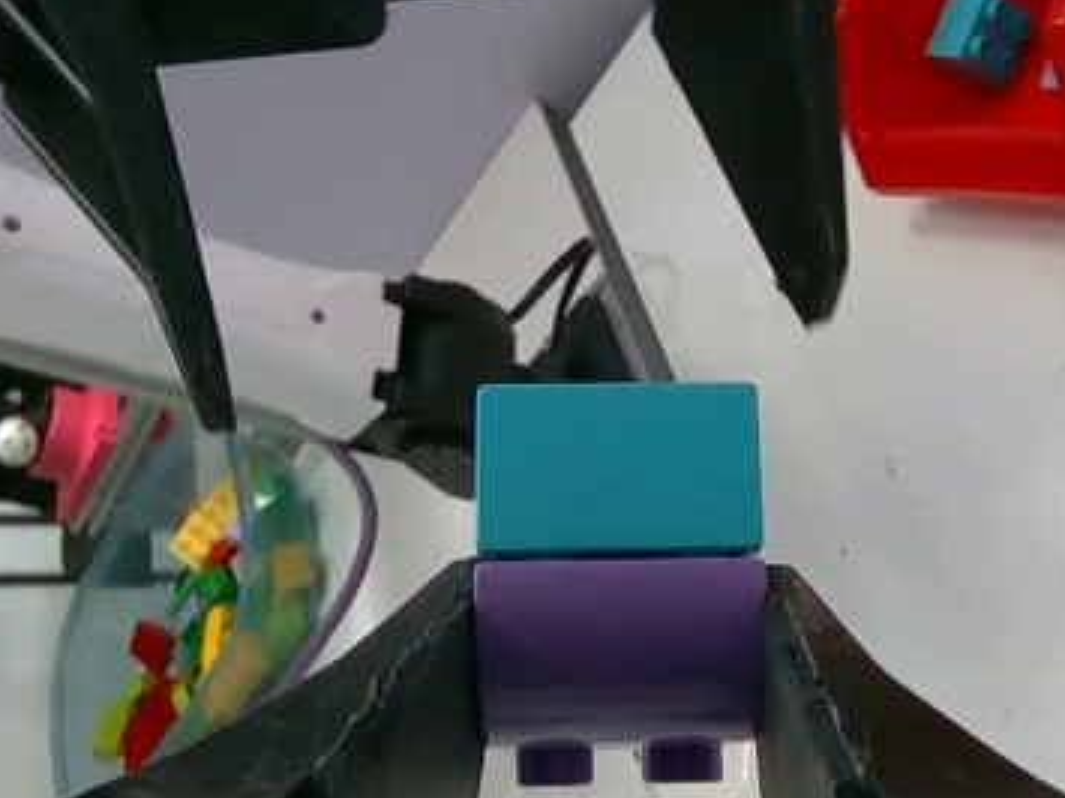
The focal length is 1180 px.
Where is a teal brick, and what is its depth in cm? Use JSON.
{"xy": [595, 472], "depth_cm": 13.4}
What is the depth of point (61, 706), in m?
1.04
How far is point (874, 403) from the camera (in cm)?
49.8
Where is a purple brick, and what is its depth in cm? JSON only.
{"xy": [601, 652], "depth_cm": 13.0}
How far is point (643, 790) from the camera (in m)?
0.55
